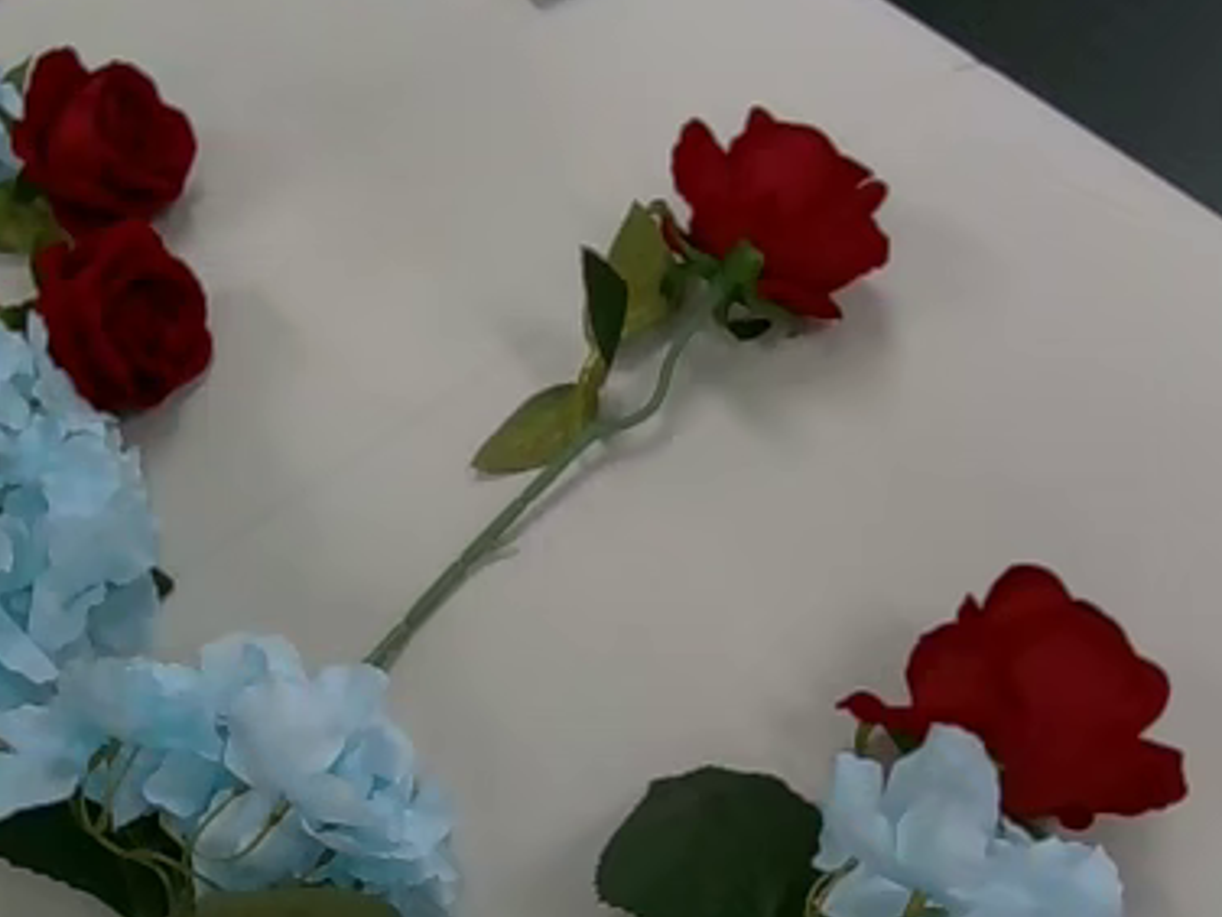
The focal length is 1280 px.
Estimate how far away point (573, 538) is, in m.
0.497
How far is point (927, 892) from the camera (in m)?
0.303
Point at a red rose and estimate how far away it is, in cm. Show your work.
Pixel: (1044, 694)
Edge pixels: (930, 631), (1184, 794)
Apparent span = sqrt((1184 - 930)^2 + (794 - 631)^2) = 302 px
True span: about 8.3 cm
Distance = focal length * true span / apparent span = 1280 * 8.3 / 302 = 35.2 cm
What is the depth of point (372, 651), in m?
0.490
